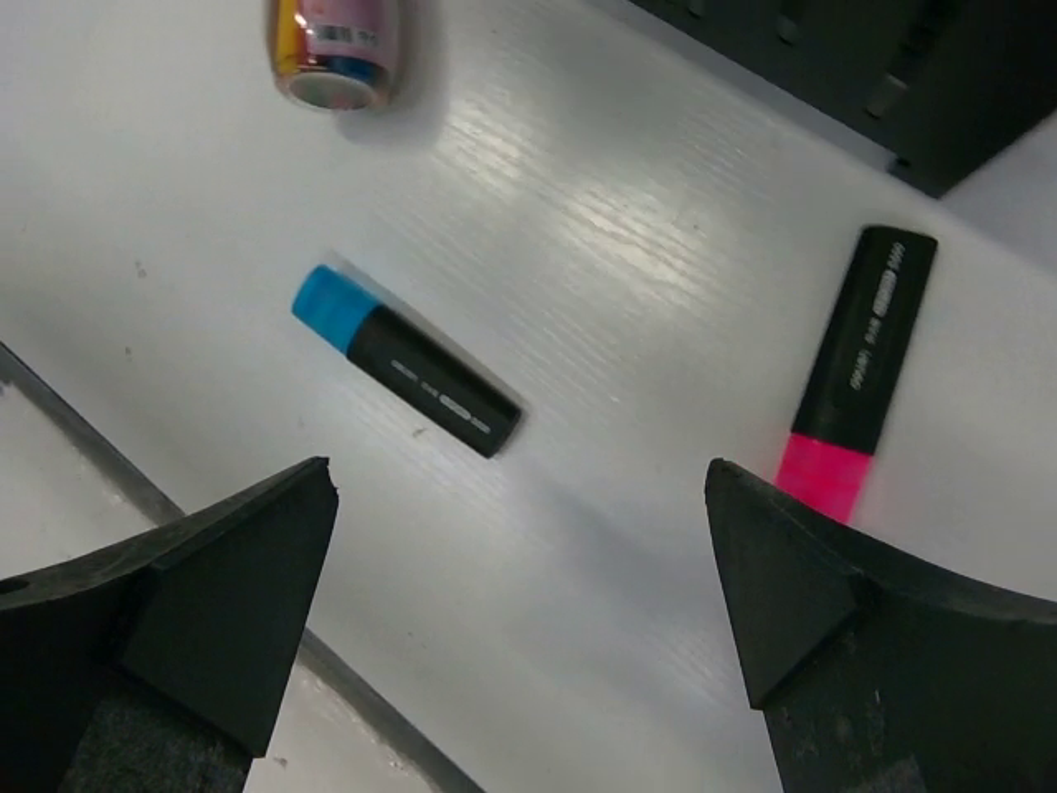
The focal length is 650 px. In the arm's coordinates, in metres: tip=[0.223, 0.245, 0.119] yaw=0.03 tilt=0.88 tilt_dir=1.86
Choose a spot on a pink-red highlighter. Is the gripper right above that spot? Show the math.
Pink-red highlighter: at (838, 425)
Spot straight below the gripper: (610, 434)
Offset right in the image: about 0.078 m
Offset up in the image: about 0.007 m
Image right, in the arm's axes = (cos(yaw), sin(yaw)) = (cos(0.03), sin(0.03)) = (1.000, 0.030)
Image up, in the arm's axes = (-sin(yaw), cos(yaw)) = (-0.030, 1.000)
Move = offset right * image right + offset up * image up = 0.078 * (1.000, 0.030) + 0.007 * (-0.030, 1.000) = (0.078, 0.009) m
New position = tip + move = (0.223, 0.245) + (0.078, 0.009) = (0.301, 0.254) m
Length of the move = sqrt(0.078^2 + 0.009^2) = 0.079 m
Lined up (within 0.02 m)? 0.079 >= 0.02, so no
